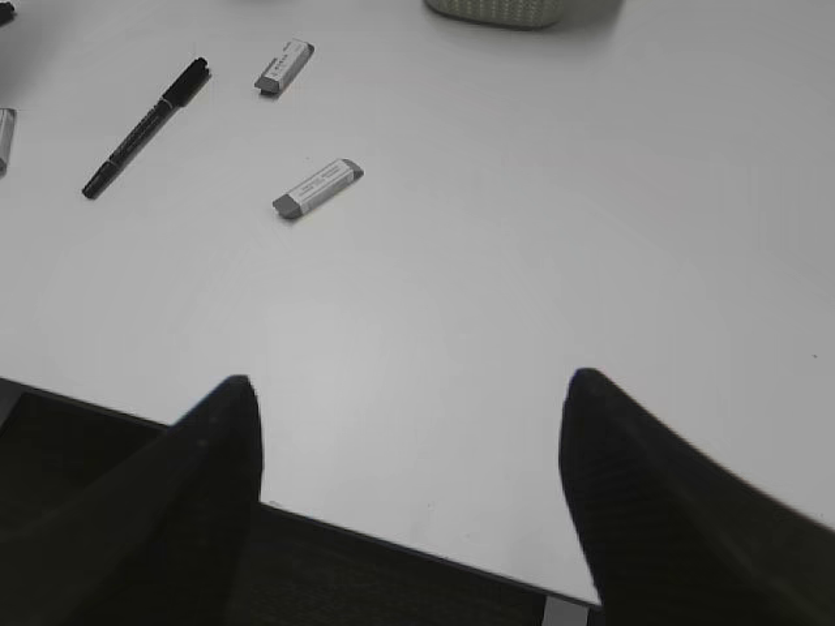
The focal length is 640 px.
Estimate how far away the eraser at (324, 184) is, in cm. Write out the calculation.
Real span ≈ 6.2 cm
Edges: (279, 214), (355, 164)
Apparent span = √((355 - 279)² + (214 - 164)²) = 91 px
Distance = focal length · real span / apparent span = 640 · 6.2 / 91 = 43.6 cm
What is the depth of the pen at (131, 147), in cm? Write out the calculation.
Real span ≈ 13.4 cm
Edges: (88, 197), (206, 62)
Apparent span = √((206 - 88)² + (197 - 62)²) = 179 px
Distance = focal length · real span / apparent span = 640 · 13.4 / 179 = 47.9 cm
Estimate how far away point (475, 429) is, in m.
0.340
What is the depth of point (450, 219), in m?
0.412
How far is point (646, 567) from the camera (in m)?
0.085
